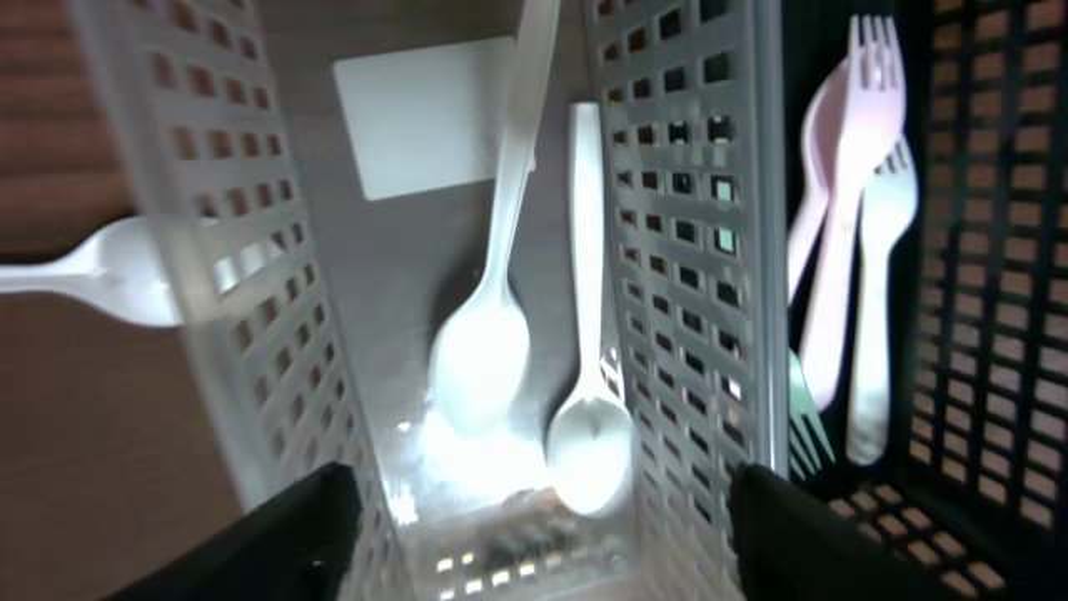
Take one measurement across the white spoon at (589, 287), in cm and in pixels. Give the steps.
True size ≈ 16.8 cm
Edges: (589, 104), (589, 515)
Size in the image = 515 - 104 = 411 px
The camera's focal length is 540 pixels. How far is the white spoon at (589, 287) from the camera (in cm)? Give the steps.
Depth = focal length * true size / size in the image = 540 * 16.8 / 411 = 22.1 cm
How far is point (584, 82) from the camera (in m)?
0.190
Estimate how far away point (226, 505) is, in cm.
20.5
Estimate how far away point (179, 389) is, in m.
0.191
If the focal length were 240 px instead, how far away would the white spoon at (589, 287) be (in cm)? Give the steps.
Depth = focal length * true size / size in the image = 240 * 16.8 / 411 = 9.8 cm
